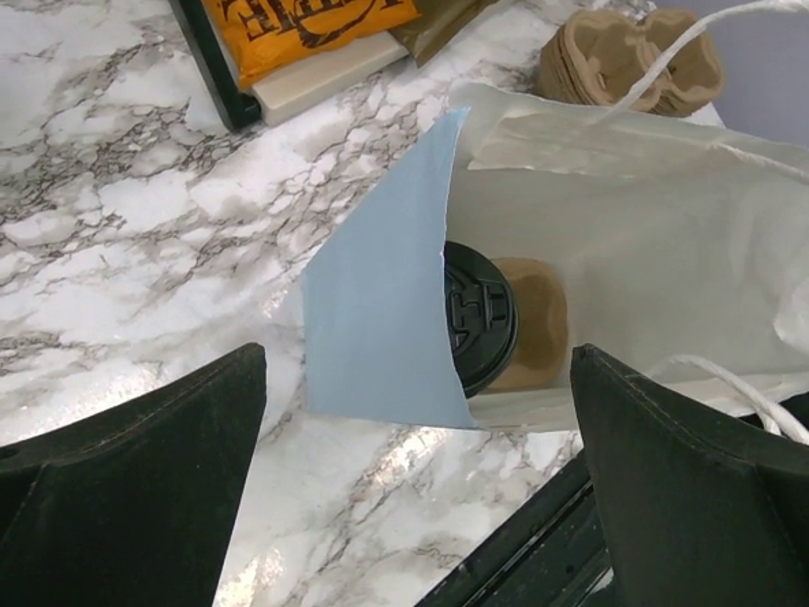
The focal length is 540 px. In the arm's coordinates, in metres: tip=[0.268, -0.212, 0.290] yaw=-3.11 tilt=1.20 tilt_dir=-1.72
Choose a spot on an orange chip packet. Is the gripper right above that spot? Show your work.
Orange chip packet: at (280, 8)
Where the gripper would land: (274, 411)
Error right in the image ≈ -0.029 m
Error up in the image ≈ 0.282 m
Image right, in the arm's axes = (cos(yaw), sin(yaw)) = (cos(-3.11), sin(-3.11)) = (-1.000, -0.032)
Image up, in the arm's axes = (-sin(yaw), cos(yaw)) = (0.032, -1.000)
Move = error right * image right + error up * image up = -0.029 * (-1.000, -0.032) + 0.282 * (0.032, -1.000) = (0.038, -0.281) m
Goal = tip + move = (0.268, -0.212) + (0.038, -0.281) = (0.306, -0.493) m
Length of the move = sqrt(0.038^2 + (-0.281)^2) = 0.284 m
Lined up (within 0.02 m)? 0.284 >= 0.02, so no
